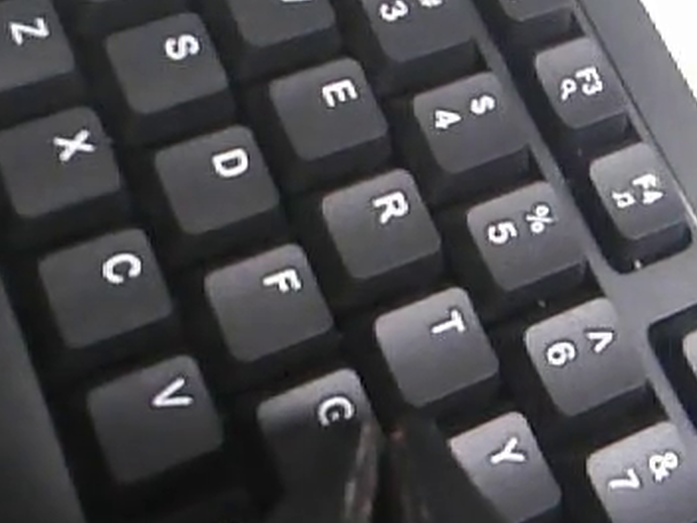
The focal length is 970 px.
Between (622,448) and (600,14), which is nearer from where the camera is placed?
(622,448)

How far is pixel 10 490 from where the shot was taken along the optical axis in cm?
12.0

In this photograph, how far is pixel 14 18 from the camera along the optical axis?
0.139 meters

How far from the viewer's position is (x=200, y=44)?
0.142m

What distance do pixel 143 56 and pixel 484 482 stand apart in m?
0.076

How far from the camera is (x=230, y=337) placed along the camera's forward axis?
129 mm

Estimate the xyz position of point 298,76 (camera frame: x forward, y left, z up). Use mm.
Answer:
(142, 7, 27)

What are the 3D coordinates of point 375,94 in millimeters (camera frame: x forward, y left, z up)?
(146, -4, 25)

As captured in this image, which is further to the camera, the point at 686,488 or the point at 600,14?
the point at 600,14

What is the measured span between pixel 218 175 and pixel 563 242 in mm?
50

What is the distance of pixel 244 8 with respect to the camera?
0.144 metres

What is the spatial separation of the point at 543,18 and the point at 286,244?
0.055 metres

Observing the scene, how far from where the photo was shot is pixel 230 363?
0.420 ft

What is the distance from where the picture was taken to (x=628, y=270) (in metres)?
0.142

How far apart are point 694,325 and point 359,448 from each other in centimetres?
6.1

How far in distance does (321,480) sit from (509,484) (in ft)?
0.128

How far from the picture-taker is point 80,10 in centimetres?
14.2

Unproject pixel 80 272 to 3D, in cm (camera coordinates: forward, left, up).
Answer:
(12.9, 3.5, -0.1)

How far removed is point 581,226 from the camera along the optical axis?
0.471 ft

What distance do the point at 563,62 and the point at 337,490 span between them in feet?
0.269
